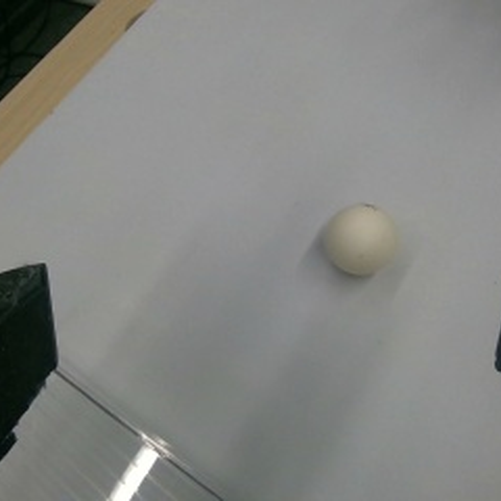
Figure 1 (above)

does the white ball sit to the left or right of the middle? right
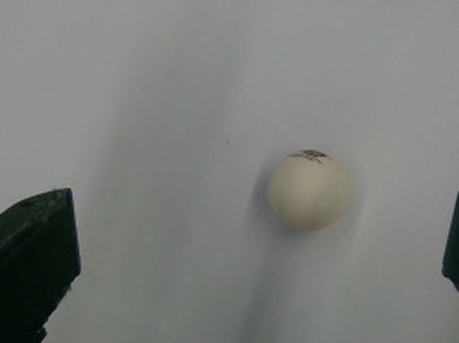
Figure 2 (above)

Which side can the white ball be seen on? right
